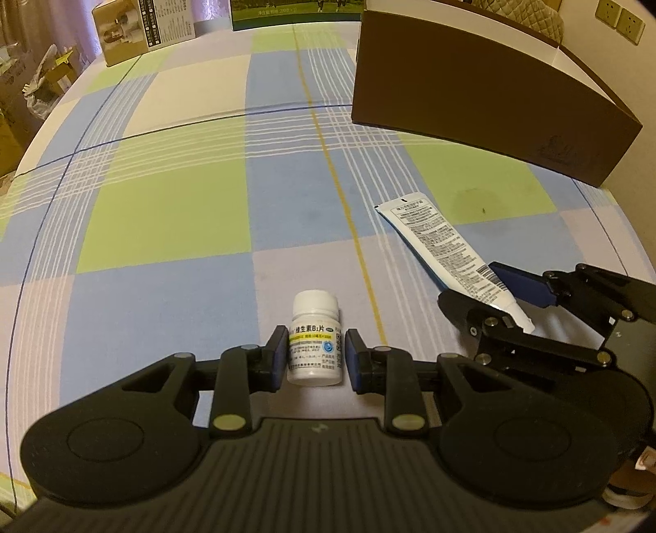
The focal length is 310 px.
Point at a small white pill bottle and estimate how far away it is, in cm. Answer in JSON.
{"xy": [315, 332], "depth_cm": 14.3}
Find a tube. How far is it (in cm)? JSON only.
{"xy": [413, 215], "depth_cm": 21.9}
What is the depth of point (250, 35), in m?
0.42
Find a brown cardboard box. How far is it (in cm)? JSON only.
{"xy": [447, 69], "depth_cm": 21.0}
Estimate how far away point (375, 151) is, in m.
0.26
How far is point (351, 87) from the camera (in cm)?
32.1
